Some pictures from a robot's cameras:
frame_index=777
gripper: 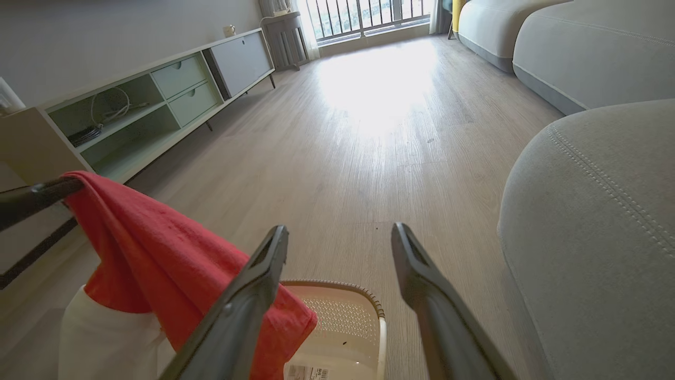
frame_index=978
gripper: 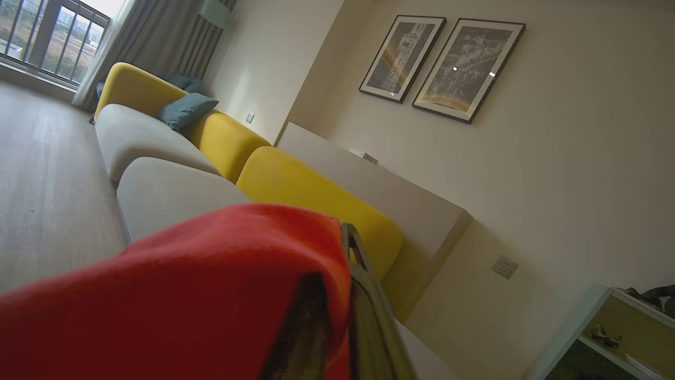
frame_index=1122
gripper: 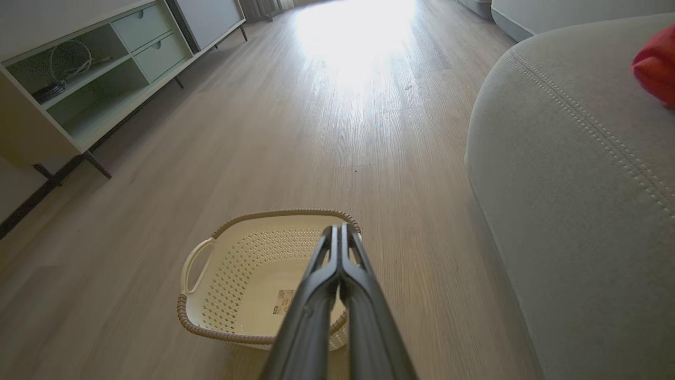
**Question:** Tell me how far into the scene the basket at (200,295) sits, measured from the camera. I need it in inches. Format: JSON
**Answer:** {"estimate_in": 17.0}

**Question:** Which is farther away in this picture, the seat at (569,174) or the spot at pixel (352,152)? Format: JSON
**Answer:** {"estimate": "spot at pixel (352,152)"}

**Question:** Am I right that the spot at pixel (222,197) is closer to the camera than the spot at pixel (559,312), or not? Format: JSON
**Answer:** {"estimate": false}

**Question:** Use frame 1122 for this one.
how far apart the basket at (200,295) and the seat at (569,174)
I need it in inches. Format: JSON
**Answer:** {"estimate_in": 21.2}

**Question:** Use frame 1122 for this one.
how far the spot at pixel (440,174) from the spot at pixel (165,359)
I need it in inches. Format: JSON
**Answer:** {"estimate_in": 29.3}

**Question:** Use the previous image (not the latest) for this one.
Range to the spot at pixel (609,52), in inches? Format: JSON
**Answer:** {"estimate_in": 39.9}

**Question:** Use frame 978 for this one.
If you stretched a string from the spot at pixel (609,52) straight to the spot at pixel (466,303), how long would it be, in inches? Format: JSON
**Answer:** {"estimate_in": 48.2}

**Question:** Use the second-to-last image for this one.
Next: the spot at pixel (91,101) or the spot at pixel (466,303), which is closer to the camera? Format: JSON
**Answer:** {"estimate": "spot at pixel (466,303)"}

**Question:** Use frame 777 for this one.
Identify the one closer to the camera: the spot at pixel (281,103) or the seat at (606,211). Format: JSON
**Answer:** {"estimate": "seat at (606,211)"}

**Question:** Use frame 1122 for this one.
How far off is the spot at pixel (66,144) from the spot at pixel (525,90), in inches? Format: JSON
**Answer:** {"estimate_in": 53.4}

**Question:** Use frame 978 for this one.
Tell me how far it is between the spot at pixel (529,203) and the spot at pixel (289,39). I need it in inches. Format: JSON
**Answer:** {"estimate_in": 78.0}

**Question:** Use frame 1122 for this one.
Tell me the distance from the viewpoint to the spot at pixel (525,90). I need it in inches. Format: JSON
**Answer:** {"estimate_in": 13.4}

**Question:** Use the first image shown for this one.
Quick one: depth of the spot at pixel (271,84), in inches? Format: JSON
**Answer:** {"estimate_in": 100.5}

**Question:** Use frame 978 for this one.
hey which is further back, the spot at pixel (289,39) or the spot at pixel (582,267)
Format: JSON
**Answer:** {"estimate": "spot at pixel (289,39)"}

